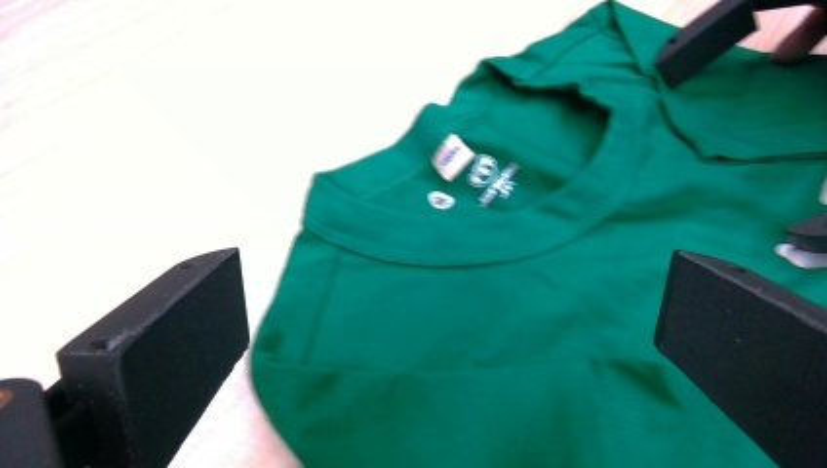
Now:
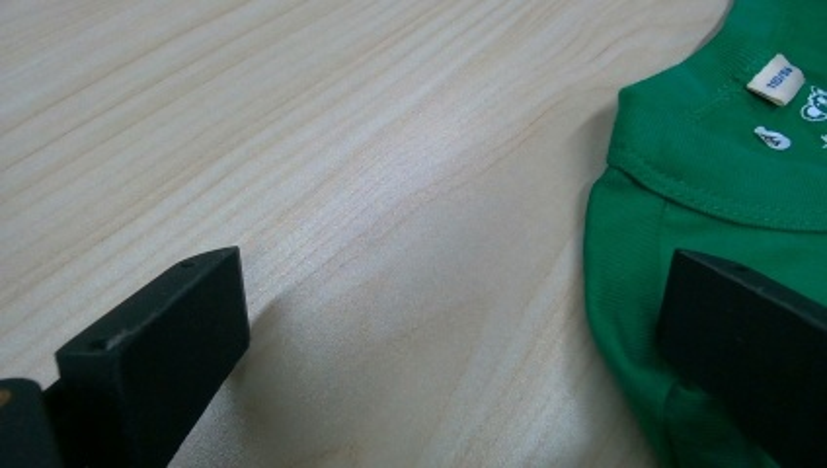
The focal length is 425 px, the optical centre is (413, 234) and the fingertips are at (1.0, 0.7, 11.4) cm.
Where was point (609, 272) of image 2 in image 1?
[291, 297]
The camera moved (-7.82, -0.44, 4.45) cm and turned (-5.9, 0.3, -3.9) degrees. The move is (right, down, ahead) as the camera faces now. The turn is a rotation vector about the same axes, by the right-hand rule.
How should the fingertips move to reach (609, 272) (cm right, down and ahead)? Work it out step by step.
In image 1: (291, 297)
Lens distortion: small
Corrected for the turn = (291, 297) rotated by (5.9, -0.3, 3.9) degrees = (287, 244)
Parallax in x = 287 - 609 = -322 px
Pixels from centre = 287 - 413 = -126 px
Depth = (focal length · move right - pixels from centre · move ahead) / parallax = (425 · (-7.82) - (-126) · 4.45) / (-322) = (-3323.5 - (-560.7)) / (-322) = -2762.8 / (-322) = 8.6 cm
Right of the camera = (x - centre x) · depth / focal length = (609 - 413) · 8.6 / 425 = 4.0 cm
Down from the camera = (y - centre y) · depth / focal length = (272 - 234) · 8.6 / 425 = 0.8 cm
From the fingertips = (right, down, depth) - fingertips = (4.0, 0.8, 8.6) - (1.0, 0.7, 11.4) = (3.0, 0.1, -2.8) cm
Would the fingertips close on that exact spot? maybe
